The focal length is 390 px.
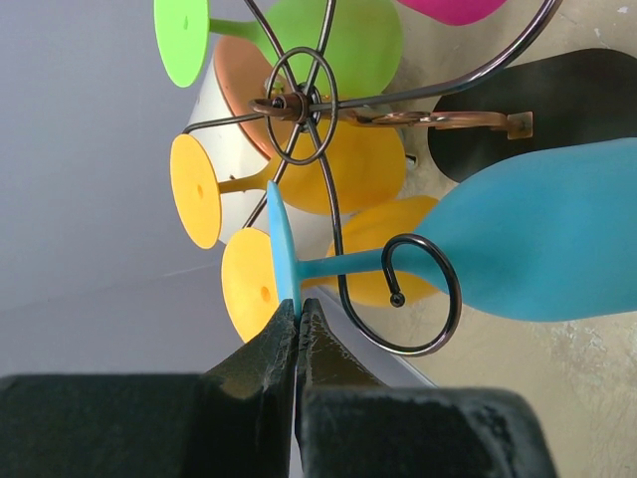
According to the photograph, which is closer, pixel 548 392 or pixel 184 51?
pixel 184 51

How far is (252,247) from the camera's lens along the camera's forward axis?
0.210m

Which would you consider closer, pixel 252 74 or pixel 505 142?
pixel 252 74

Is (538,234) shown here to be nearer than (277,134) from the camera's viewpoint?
Yes

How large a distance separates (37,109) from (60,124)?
1.21 inches

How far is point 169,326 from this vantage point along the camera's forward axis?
632 mm

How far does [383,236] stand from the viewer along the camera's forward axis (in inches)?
9.92

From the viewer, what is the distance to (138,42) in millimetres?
537

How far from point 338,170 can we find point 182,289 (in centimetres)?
53.2

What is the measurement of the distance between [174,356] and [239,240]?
44.0 cm

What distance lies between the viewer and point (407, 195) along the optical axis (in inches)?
21.22

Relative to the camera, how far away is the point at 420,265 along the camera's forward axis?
153 mm

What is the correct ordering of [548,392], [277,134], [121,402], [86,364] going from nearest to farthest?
[121,402]
[277,134]
[548,392]
[86,364]

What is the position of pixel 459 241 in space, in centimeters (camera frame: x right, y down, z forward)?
(5.3, 0.0, 15.0)

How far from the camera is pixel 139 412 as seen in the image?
0.032m

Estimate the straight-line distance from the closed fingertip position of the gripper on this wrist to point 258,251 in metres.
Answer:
0.068

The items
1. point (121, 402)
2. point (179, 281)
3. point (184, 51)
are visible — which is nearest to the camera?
point (121, 402)

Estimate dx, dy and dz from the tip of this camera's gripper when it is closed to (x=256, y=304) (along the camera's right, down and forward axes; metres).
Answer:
(-0.030, 0.010, 0.072)

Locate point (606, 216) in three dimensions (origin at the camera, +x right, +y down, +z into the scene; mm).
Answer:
(102, -9, 138)

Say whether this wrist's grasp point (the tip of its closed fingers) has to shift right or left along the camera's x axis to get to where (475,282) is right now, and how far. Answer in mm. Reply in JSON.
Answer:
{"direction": "right", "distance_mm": 67}

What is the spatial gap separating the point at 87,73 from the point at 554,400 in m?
0.720

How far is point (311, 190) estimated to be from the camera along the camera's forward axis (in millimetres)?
287

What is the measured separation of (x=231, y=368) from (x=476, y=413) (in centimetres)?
6.0

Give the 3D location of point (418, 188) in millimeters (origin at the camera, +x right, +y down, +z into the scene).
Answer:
(128, -72, 523)

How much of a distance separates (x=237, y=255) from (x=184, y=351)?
0.436m

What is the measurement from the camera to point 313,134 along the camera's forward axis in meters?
0.194

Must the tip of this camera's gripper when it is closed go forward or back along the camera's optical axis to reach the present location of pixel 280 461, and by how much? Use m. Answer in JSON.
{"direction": "back", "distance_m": 0.082}
